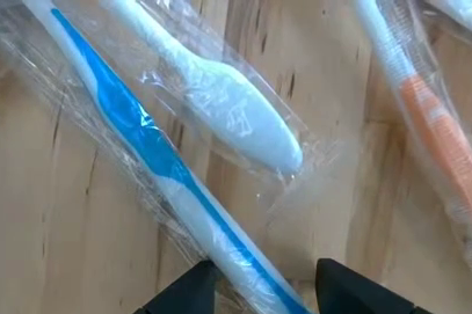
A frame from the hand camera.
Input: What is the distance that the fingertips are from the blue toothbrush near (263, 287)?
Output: 0.6 cm.
